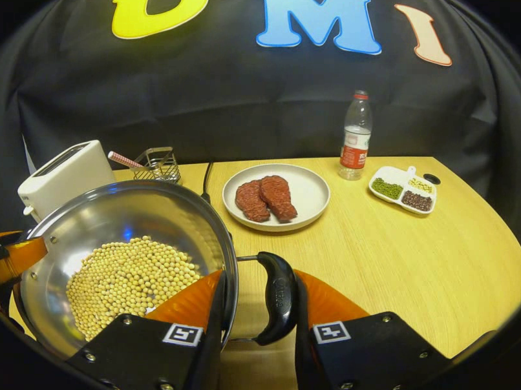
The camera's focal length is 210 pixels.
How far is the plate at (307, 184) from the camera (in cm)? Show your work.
True size ~ 20.3 cm
Edges: (222, 197), (329, 197)
Size in pixels = 329 - 222 = 107 px
Distance from the camera = focal length * true size / size in pixels = 210 * 20.3 / 107 = 39.8 cm
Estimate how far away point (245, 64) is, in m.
0.419
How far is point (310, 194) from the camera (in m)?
0.402
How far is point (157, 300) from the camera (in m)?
0.161
